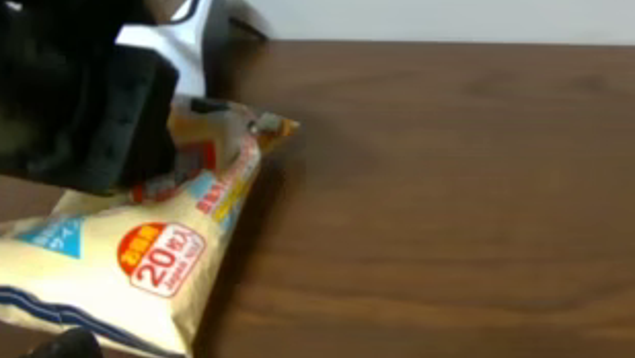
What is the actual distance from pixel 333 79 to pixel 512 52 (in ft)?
0.53

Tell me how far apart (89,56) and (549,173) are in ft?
0.89

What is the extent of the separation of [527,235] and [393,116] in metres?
0.16

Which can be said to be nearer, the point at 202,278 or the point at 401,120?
the point at 202,278

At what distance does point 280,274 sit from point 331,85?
0.726 ft

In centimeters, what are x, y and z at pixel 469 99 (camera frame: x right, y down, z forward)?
(11.8, -6.1, 50.2)

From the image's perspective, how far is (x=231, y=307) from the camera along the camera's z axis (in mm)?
350

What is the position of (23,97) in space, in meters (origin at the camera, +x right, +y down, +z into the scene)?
(-0.113, -0.032, 0.282)

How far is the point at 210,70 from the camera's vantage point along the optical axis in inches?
20.96

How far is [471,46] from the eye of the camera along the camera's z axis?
0.58 m

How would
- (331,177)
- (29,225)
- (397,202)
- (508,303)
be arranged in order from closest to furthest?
(508,303), (29,225), (397,202), (331,177)

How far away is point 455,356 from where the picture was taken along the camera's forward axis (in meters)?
0.30

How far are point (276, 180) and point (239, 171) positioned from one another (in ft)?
0.20

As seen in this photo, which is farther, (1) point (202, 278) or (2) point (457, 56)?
(2) point (457, 56)

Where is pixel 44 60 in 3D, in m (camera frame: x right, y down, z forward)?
(-0.107, -0.048, 0.284)

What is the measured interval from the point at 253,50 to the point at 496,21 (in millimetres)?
221

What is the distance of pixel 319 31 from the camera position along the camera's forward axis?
24.47 inches

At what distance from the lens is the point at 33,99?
0.29 metres

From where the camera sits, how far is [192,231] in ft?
1.12

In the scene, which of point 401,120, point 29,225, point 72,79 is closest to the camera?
point 72,79

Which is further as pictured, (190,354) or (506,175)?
(506,175)

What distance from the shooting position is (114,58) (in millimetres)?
315

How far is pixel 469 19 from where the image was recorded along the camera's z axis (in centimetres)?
58.2
